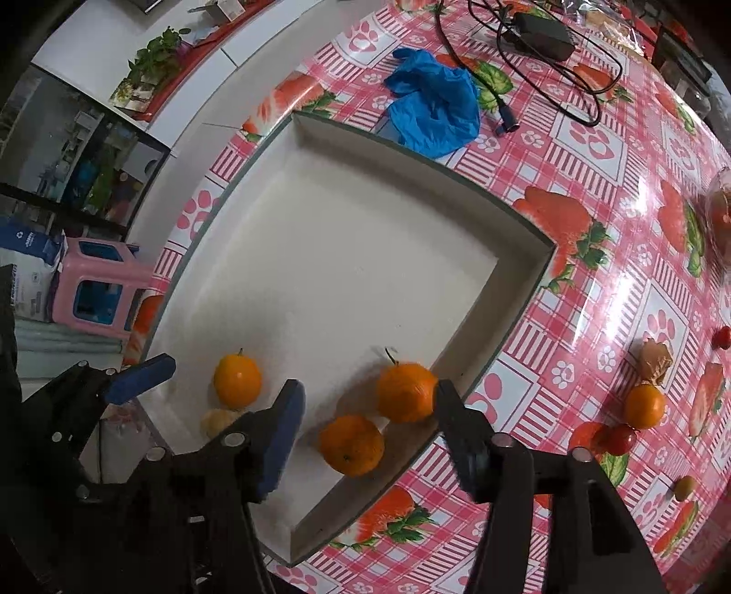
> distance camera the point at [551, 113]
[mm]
Somewhere near 160 mm.
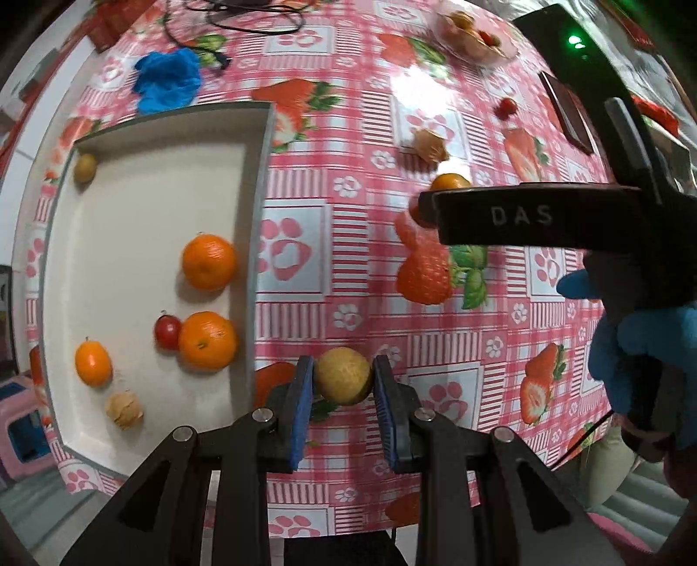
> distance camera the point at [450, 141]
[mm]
Somewhere near 198 mm.
